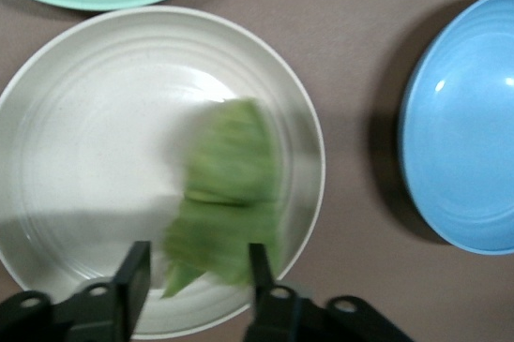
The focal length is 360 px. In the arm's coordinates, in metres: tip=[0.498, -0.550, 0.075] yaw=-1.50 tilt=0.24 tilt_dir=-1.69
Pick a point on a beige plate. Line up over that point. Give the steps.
Beige plate: pixel (78, 178)
Where the gripper would land: (185, 235)
Error right in the picture ≈ -0.059 m
Error up in the picture ≈ 0.031 m
Picture right, in the arm's axes = (cos(yaw), sin(yaw)) = (cos(-1.50), sin(-1.50)) = (0.071, -0.997)
Picture up, in the arm's axes = (-sin(yaw), cos(yaw)) = (0.997, 0.071)
Move = error right × picture right + error up × picture up = -0.059 × (0.071, -0.997) + 0.031 × (0.997, 0.071) = (0.027, 0.061) m
Target = tip + move = (0.498, -0.550) + (0.027, 0.061) = (0.525, -0.489) m
Distance to move = √(0.027² + 0.061²) = 0.067 m
Lined up before moving (within 0.02 m)? 0.067 ≥ 0.02, so no
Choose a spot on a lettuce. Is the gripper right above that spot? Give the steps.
Lettuce: pixel (228, 198)
Where the gripper would land: (185, 235)
Error right in the picture ≈ 0.025 m
Error up in the picture ≈ 0.019 m
Picture right, in the arm's axes = (cos(yaw), sin(yaw)) = (cos(-1.50), sin(-1.50)) = (0.071, -0.997)
Picture up, in the arm's axes = (-sin(yaw), cos(yaw)) = (0.997, 0.071)
Move = error right × picture right + error up × picture up = 0.025 × (0.071, -0.997) + 0.019 × (0.997, 0.071) = (0.021, -0.024) m
Target = tip + move = (0.498, -0.550) + (0.021, -0.024) = (0.519, -0.574) m
Distance to move = √(0.021² + (-0.024)²) = 0.032 m
Lined up (within 0.02 m)? 0.032 ≥ 0.02, so no
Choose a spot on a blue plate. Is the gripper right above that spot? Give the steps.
Blue plate: pixel (471, 141)
Where the gripper would land: (185, 235)
Error right in the picture ≈ 0.222 m
Error up in the picture ≈ 0.039 m
Picture right, in the arm's axes = (cos(yaw), sin(yaw)) = (cos(-1.50), sin(-1.50)) = (0.071, -0.997)
Picture up, in the arm's axes = (-sin(yaw), cos(yaw)) = (0.997, 0.071)
Move = error right × picture right + error up × picture up = 0.222 × (0.071, -0.997) + 0.039 × (0.997, 0.071) = (0.055, -0.219) m
Target = tip + move = (0.498, -0.550) + (0.055, -0.219) = (0.553, -0.769) m
Distance to move = √(0.055² + (-0.219)²) = 0.226 m
Lined up (within 0.02 m)? 0.226 ≥ 0.02, so no
